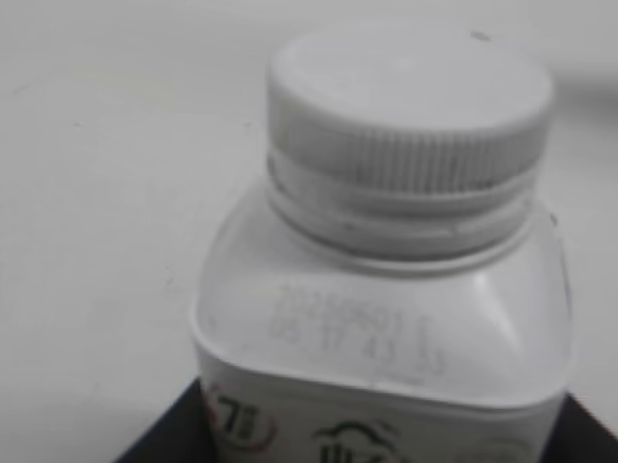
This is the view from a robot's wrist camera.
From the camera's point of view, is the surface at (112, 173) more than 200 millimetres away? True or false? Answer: true
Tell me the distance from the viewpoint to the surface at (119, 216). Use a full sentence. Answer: The surface at (119, 216) sits 276 millimetres from the camera.
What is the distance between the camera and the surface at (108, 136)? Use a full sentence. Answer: By my estimate, the surface at (108, 136) is 328 millimetres from the camera.
